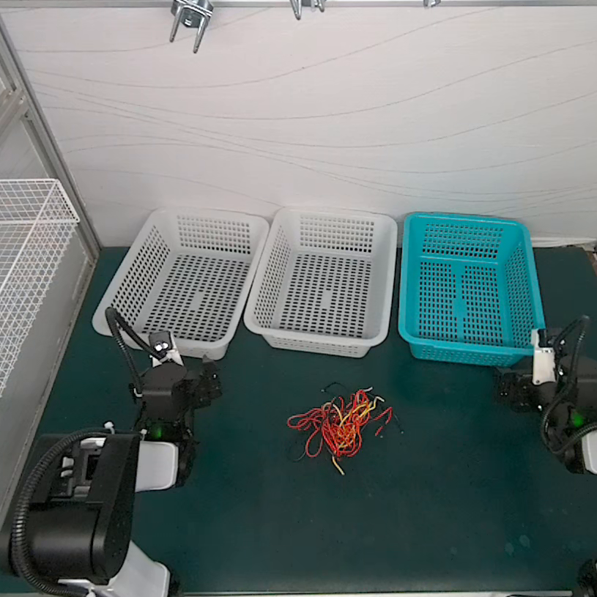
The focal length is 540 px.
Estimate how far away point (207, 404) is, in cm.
88.8
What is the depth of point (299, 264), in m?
1.206
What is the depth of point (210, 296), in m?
1.147
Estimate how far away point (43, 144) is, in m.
1.023
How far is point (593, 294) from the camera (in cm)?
119.5
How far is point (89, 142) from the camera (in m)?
1.057
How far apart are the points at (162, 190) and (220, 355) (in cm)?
39.2
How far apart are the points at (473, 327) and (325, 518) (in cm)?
49.0
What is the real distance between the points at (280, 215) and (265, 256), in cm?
12.5
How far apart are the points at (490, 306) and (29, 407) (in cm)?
94.2
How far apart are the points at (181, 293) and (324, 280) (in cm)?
31.2
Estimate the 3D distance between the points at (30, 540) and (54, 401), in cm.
61.6
